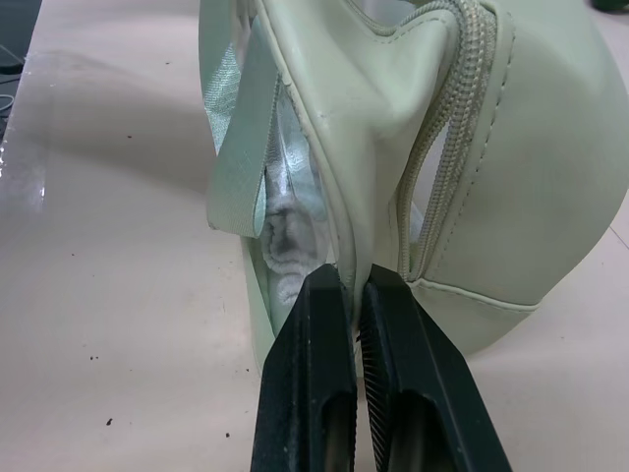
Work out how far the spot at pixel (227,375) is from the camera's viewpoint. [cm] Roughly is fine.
Approx. 18 centimetres
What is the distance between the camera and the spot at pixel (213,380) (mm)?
Approx. 180 millimetres
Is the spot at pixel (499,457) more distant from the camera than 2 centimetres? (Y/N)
Y
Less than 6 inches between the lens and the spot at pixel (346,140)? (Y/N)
Y
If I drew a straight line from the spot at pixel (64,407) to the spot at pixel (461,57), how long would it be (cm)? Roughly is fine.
Approx. 20 centimetres
